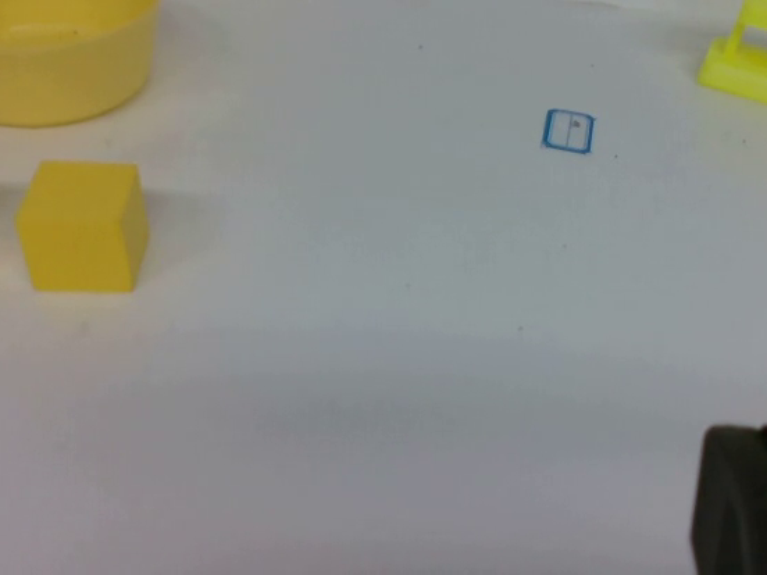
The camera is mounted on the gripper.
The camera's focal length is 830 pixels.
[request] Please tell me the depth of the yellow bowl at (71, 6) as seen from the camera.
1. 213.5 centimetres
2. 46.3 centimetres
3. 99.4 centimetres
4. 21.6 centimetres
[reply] 2.
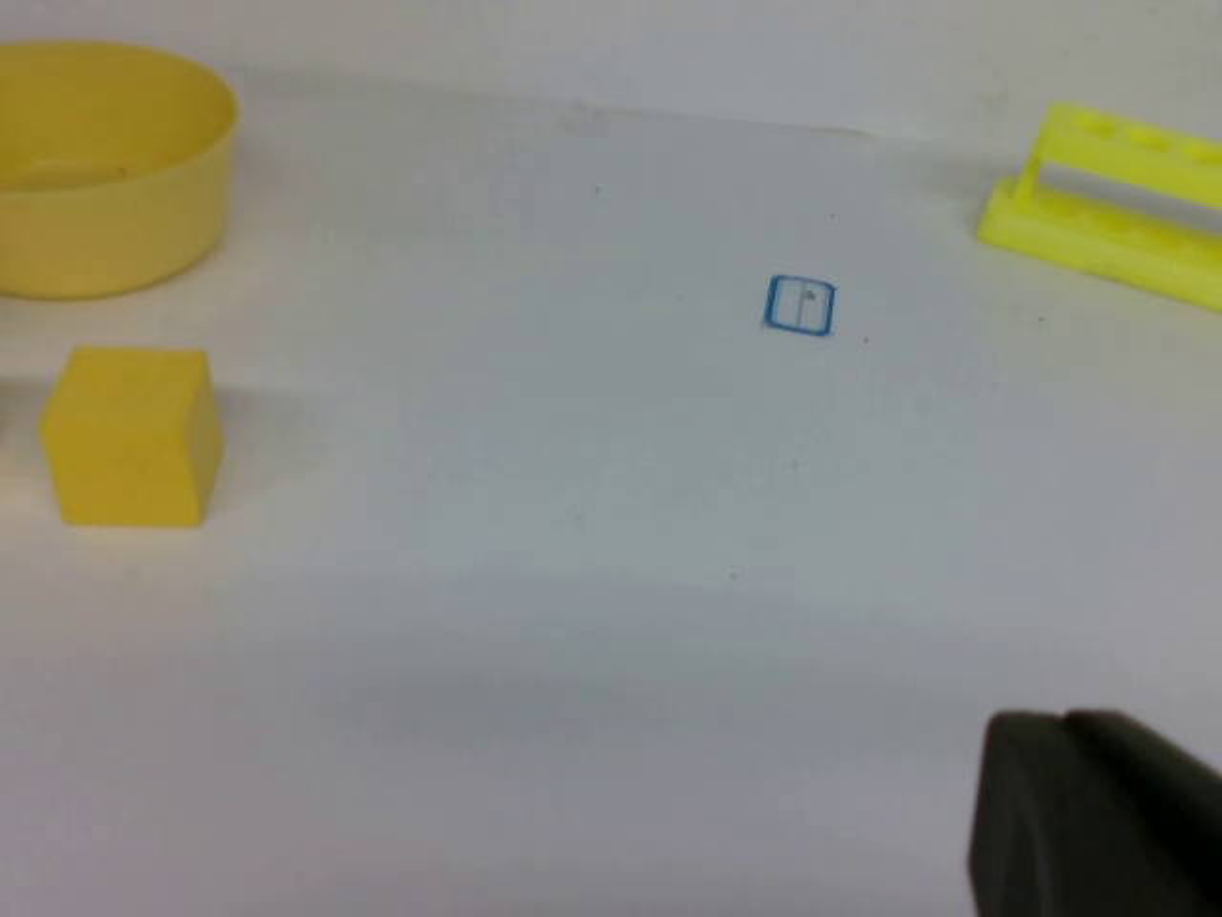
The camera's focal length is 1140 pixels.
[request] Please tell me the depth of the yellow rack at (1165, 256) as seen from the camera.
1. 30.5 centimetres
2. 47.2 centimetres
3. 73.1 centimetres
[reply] 2.
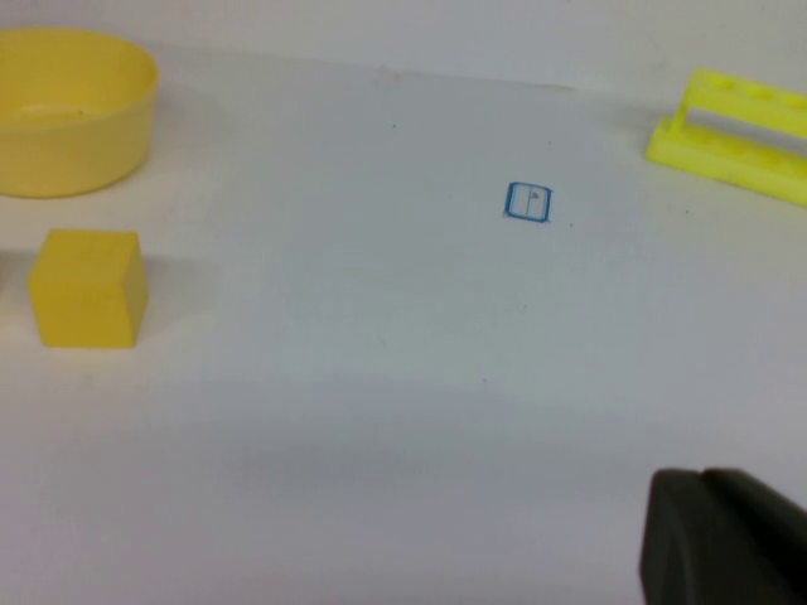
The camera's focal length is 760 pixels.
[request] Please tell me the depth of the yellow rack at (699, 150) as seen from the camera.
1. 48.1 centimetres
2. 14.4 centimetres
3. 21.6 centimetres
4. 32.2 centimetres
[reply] 1.
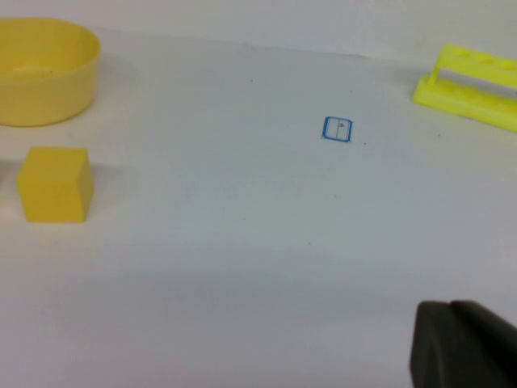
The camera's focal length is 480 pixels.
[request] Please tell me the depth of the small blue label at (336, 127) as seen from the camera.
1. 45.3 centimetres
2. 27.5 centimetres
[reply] 1.
